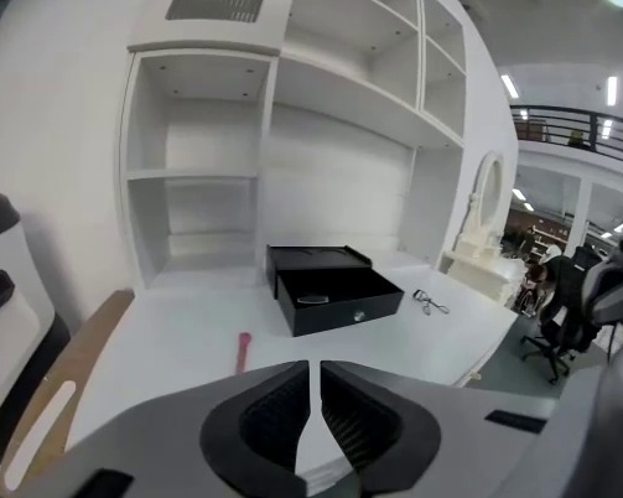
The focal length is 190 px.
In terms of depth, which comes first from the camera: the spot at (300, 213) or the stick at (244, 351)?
stick at (244, 351)
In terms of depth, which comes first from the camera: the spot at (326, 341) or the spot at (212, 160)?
spot at (326, 341)
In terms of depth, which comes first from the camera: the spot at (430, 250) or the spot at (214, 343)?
spot at (214, 343)
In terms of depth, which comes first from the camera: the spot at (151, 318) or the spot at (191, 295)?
spot at (151, 318)
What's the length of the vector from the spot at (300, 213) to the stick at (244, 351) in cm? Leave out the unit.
50.6
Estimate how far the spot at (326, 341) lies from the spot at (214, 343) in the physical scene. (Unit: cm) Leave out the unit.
17.4
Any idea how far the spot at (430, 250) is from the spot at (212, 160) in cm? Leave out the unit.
86.7
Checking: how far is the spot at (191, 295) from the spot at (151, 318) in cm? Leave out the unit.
9.7
